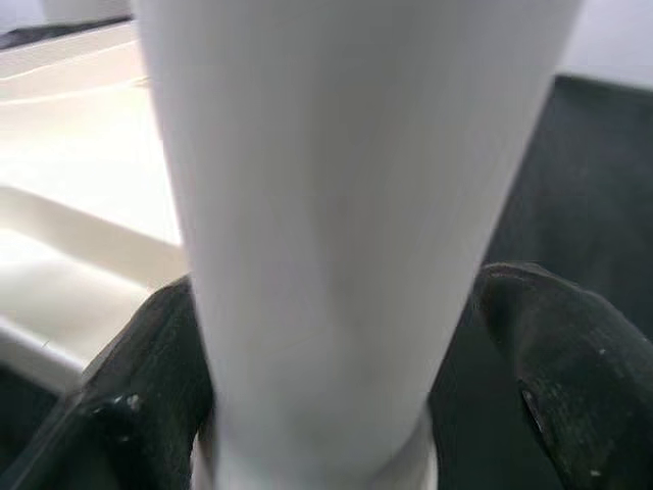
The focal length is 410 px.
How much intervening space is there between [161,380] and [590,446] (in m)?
0.064

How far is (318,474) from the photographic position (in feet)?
0.208

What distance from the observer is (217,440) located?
0.235 ft

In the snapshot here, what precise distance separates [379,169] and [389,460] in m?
0.048

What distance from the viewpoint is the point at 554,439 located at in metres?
0.066

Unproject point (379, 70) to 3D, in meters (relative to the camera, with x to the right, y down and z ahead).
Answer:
(0.005, -0.018, 0.042)

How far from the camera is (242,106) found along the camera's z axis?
48 mm

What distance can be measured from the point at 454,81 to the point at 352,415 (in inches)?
1.83

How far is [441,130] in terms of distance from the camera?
48 mm

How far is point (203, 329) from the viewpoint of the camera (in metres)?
0.065

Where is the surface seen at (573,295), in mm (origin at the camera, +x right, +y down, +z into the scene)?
(42, 9, 69)

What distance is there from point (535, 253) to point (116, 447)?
19.3 centimetres

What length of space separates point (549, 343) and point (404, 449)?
30mm

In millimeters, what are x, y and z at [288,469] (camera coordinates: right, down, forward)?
(-6, 36, 64)

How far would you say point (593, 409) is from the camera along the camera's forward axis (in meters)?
0.060

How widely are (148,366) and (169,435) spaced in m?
0.011

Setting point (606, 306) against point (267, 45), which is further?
point (606, 306)

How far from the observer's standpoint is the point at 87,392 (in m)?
0.057

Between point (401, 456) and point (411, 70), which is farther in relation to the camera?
point (401, 456)

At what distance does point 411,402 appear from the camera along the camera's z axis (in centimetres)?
6.8

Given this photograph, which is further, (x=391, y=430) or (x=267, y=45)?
(x=391, y=430)
